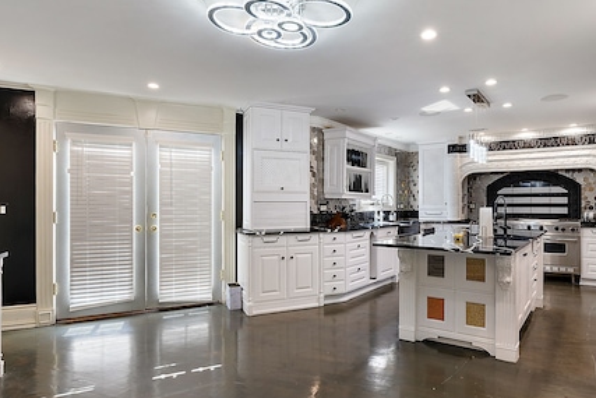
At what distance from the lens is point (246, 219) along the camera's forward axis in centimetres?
539

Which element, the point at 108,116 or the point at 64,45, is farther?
the point at 108,116

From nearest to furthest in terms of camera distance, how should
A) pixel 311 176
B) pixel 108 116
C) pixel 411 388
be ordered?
pixel 411 388
pixel 108 116
pixel 311 176

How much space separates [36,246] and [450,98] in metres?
4.97

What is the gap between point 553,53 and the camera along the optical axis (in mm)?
3239

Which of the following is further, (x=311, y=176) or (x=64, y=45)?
(x=311, y=176)

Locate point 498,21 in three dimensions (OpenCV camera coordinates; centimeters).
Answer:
(144, -126, 272)

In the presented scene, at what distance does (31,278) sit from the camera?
4.77 m

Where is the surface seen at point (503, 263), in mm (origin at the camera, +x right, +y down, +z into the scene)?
(1657, 516, 3043)

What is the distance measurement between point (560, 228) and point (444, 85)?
12.0 ft

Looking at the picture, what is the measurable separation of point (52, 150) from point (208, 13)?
3.17 metres

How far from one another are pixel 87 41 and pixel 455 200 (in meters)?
6.30

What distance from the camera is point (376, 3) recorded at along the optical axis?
2.57 m

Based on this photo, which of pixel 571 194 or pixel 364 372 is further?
pixel 571 194

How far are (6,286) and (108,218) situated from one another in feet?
3.80

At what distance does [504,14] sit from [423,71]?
4.09 feet

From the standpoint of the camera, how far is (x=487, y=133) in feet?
22.8

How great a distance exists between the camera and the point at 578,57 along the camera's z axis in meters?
3.32

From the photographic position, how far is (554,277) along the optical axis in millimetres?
6356

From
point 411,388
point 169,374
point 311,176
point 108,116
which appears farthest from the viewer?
point 311,176

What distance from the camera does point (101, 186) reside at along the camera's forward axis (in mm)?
5022

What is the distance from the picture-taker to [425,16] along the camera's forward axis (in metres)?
2.69

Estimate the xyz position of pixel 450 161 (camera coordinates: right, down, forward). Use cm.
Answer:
(300, -74, 756)
